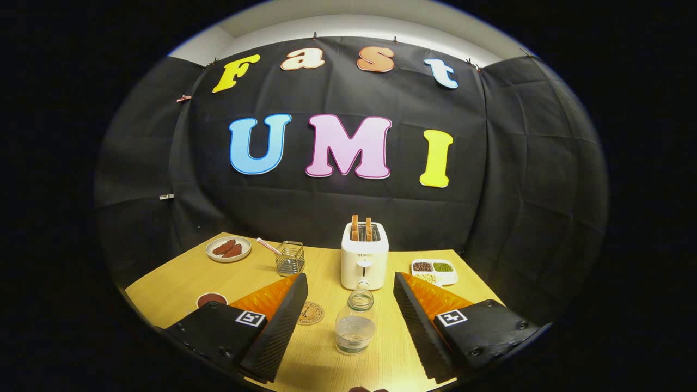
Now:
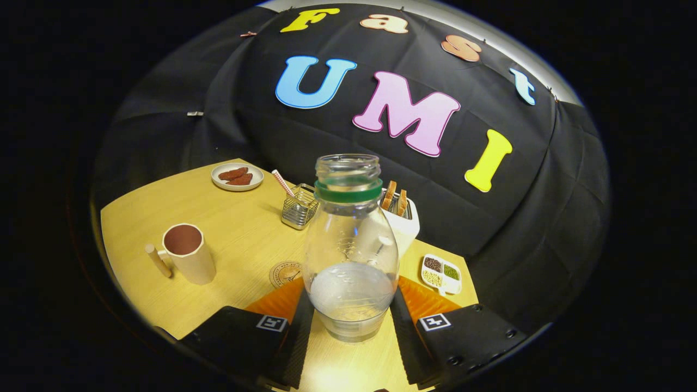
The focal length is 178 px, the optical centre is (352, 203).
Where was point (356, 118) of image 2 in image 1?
[308, 169]
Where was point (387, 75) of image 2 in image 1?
[320, 118]
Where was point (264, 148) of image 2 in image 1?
[240, 217]
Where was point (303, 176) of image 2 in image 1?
[283, 233]
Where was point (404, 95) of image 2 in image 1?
[340, 132]
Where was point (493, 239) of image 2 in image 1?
[476, 222]
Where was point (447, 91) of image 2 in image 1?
[376, 112]
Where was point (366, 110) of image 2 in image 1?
[313, 158]
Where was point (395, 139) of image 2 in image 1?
[347, 175]
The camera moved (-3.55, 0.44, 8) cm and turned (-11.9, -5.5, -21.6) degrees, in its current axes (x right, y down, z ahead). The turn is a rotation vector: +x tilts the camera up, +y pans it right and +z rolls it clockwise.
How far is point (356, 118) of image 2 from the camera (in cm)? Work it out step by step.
Match in image 1: (308, 169)
Lens distortion: too large to triangulate
Estimated depth ≈ 57.5 cm
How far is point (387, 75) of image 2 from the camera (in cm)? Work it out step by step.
Match in image 1: (320, 118)
Lens distortion: too large to triangulate
Estimated depth ≈ 49.1 cm
